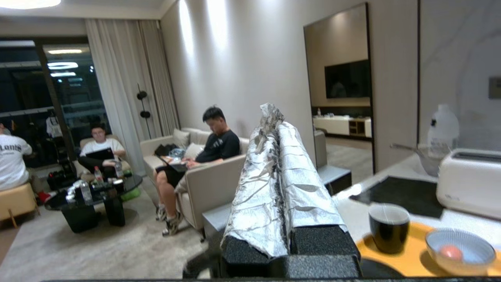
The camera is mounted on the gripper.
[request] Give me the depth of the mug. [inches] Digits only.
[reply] 23.5
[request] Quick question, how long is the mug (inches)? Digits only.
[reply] 4.8
